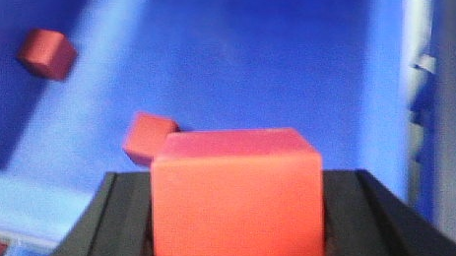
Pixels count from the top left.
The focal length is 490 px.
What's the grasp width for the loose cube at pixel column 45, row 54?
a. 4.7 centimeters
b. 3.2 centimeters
a. 4.7 centimeters
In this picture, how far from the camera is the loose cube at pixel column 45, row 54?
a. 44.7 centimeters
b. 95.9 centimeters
a. 44.7 centimeters
